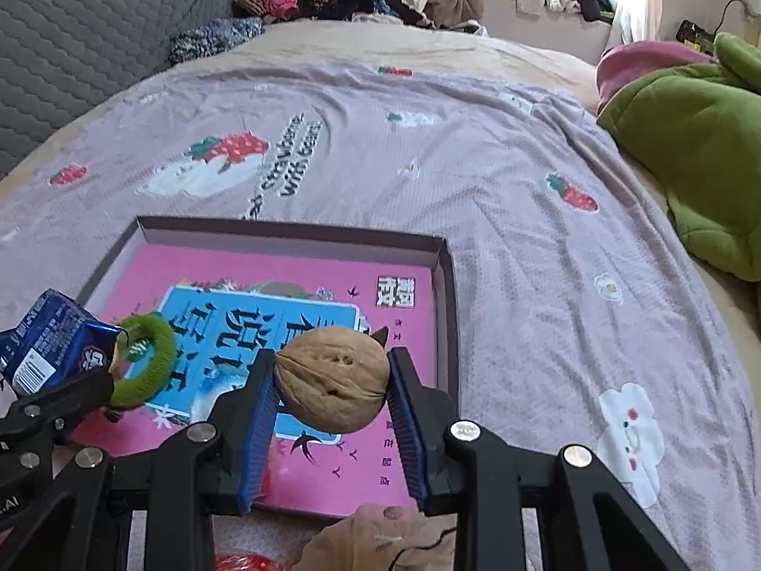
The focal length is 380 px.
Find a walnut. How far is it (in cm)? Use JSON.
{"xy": [333, 372], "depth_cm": 9.9}
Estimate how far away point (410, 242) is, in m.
0.319
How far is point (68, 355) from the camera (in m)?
0.131
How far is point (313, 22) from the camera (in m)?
1.307
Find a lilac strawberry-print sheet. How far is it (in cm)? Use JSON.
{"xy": [594, 338], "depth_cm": 25.9}
